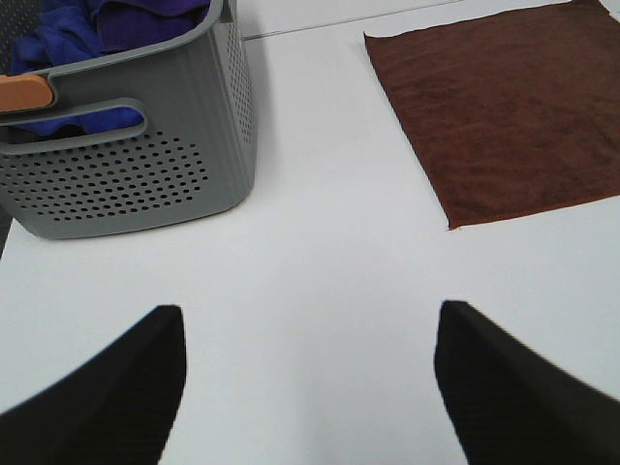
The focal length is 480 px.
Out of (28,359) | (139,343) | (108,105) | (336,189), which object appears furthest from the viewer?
(336,189)

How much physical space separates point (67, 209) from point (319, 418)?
0.938 feet

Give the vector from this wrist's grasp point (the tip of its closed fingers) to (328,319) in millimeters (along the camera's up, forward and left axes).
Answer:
(-58, 275, -17)

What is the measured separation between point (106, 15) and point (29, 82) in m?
0.217

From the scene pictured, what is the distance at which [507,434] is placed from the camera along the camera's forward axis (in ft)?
0.279

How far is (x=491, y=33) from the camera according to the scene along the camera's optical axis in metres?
0.634

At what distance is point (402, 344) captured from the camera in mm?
375

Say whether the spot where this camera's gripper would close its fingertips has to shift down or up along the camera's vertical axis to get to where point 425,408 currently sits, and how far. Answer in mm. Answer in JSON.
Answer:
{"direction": "down", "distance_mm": 109}

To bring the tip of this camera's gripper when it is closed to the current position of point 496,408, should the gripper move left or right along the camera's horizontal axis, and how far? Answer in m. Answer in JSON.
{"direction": "right", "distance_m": 0.035}

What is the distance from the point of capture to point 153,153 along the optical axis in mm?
398

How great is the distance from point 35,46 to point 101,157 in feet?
0.666

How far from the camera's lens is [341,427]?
1.118ft

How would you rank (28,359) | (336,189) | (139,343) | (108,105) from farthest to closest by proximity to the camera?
(336,189)
(28,359)
(108,105)
(139,343)

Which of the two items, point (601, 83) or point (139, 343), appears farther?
point (601, 83)

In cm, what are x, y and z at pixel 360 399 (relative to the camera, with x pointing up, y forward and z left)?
(-13.8, 35.2, -3.9)

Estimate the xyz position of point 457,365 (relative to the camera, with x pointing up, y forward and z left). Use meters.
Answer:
(-0.034, 0.106, -0.033)

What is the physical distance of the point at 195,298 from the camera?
423 mm

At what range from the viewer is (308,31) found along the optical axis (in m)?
0.689

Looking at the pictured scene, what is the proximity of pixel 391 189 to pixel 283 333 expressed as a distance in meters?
0.183

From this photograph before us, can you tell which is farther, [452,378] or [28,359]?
[28,359]

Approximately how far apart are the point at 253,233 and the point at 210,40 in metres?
0.185

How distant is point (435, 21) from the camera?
67.0 cm

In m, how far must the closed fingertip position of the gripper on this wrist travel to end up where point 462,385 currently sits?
0.038

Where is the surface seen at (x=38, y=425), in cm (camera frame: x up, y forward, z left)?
(-3.0, 6.8, 3.8)

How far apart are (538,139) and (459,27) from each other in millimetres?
232

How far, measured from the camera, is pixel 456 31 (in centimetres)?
64.6

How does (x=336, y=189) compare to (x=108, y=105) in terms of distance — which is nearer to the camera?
(x=108, y=105)
